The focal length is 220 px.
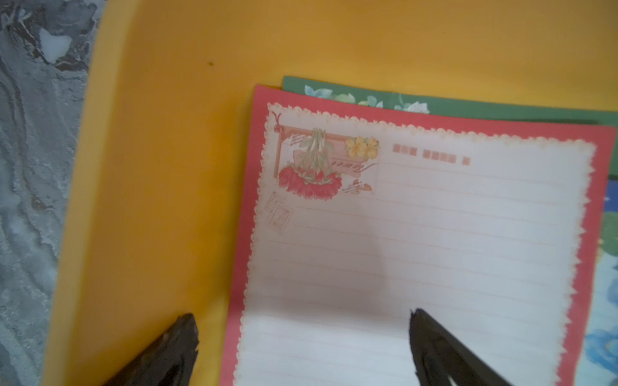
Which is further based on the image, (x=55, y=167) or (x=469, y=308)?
(x=55, y=167)

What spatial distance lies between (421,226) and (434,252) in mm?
14

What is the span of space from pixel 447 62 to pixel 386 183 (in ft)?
0.191

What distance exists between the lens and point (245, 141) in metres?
0.109

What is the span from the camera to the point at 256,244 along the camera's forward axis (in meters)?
0.114

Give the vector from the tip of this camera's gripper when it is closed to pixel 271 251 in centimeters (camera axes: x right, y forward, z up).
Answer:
(-1.7, 1.9, 2.4)

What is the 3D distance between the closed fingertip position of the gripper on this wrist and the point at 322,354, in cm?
3.5

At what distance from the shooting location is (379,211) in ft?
0.365

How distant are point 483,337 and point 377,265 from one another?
6.2cm

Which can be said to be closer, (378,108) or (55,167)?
(378,108)

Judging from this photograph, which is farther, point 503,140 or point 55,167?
point 55,167

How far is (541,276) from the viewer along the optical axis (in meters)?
0.106

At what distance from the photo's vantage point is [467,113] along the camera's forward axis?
10.6cm

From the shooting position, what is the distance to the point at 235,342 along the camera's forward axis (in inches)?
4.55

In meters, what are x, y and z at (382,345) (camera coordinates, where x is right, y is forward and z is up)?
(0.041, 0.113, -0.072)

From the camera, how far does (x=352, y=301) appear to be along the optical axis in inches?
4.46

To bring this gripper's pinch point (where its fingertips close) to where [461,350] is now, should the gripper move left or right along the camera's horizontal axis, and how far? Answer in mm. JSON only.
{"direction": "right", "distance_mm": 50}

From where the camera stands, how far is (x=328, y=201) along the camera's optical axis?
0.369 ft

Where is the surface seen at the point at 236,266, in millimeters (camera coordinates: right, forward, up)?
(-35, 114, -34)

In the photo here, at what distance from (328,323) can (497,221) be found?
97 mm

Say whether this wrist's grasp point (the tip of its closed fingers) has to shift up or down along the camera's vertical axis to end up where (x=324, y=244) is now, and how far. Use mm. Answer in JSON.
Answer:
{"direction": "up", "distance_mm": 27}

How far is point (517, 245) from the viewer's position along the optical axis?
0.106 meters

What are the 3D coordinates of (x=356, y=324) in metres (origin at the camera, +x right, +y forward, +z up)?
(0.028, 0.113, -0.062)

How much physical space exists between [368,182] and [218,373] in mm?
124

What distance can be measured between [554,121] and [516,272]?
0.233 ft
